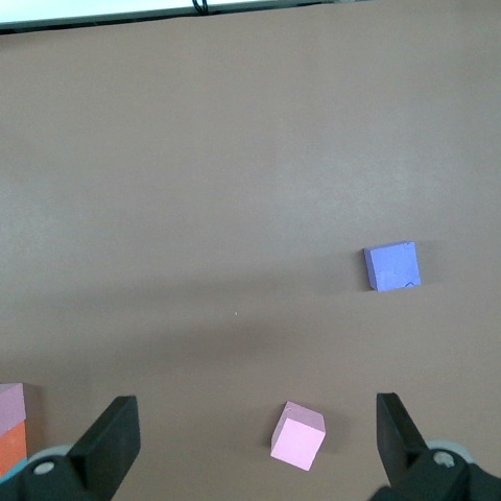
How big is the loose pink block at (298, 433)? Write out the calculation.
True span ≈ 7.9 cm
Opposite edges: (287, 462), (309, 409)
Span in the image = sqrt((309 - 287)^2 + (462 - 409)^2) = 57 px
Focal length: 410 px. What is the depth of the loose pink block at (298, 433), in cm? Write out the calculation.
Depth = focal length * true span / span in the image = 410 * 7.9 / 57 = 56.8 cm
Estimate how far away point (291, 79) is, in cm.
59.8
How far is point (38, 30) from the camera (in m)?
0.606
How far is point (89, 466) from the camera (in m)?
0.113
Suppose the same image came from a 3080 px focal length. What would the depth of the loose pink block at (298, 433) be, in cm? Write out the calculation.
Depth = focal length * true span / span in the image = 3080 * 7.9 / 57 = 426.9 cm
